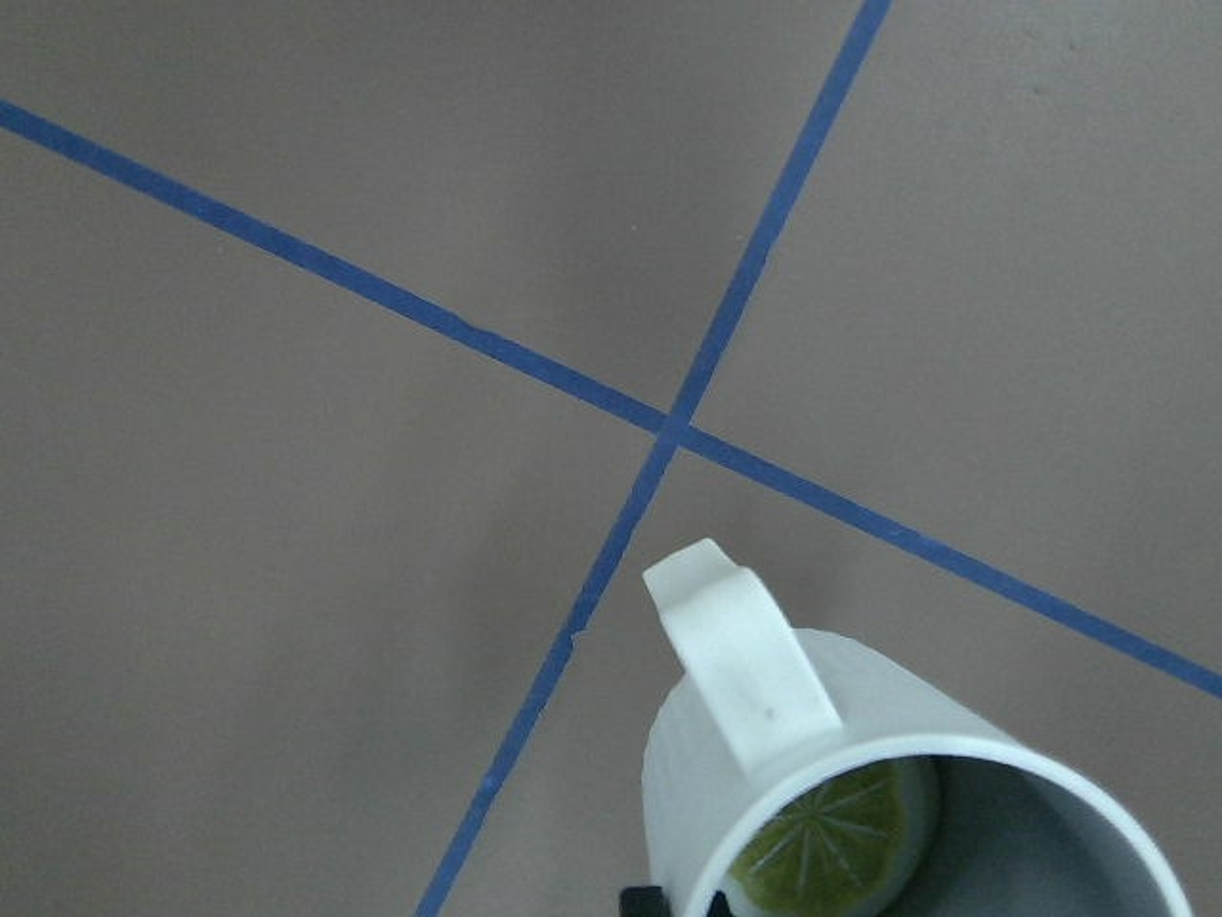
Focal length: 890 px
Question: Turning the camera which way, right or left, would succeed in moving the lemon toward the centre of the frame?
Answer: Right

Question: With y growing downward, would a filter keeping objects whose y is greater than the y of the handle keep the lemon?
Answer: Yes

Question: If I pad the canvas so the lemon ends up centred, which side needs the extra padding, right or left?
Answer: Right

